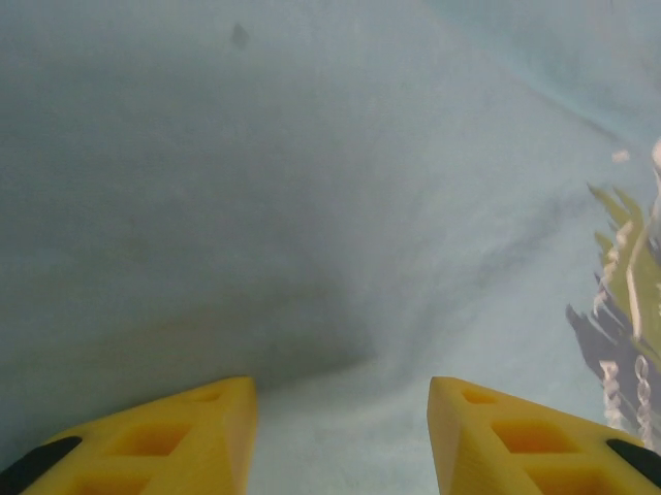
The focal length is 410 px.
Of the two, the surface at x=44, y=295 and the surface at x=341, y=100, which one is farther back?
Answer: The surface at x=341, y=100
Tell me how far into the scene the surface at x=587, y=251 sits, measured from the camera. Give it in metres.
Answer: 0.169 m
Range to the surface at x=419, y=14 (metres)?
Answer: 0.121 m
At what distance from the camera does the surface at x=449, y=358 appear (metres)?
Answer: 0.128 m
i need the depth for the surface at x=97, y=80
Give it in metres.
Answer: 0.079 m
What's the z-distance of the surface at x=596, y=444 from the camera (metres)?
Answer: 0.062 m
Tell me how far it is between the surface at x=419, y=14 and the surface at x=596, y=444. Give it in metres.
Answer: 0.118 m
Can you measure the surface at x=97, y=80 to the surface at x=449, y=358 (metres)?
Answer: 0.118 m
